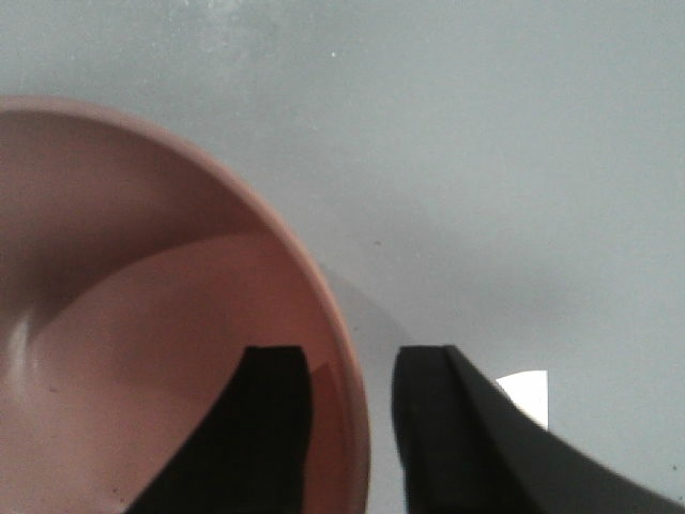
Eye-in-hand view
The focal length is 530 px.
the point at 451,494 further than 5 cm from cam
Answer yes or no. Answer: Yes.
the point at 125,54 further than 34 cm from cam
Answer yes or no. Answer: No.
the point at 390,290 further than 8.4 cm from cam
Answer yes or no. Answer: Yes.
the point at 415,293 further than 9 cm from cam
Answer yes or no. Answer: Yes.
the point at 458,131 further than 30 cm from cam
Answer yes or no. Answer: No.
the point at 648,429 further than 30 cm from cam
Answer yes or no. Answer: No.
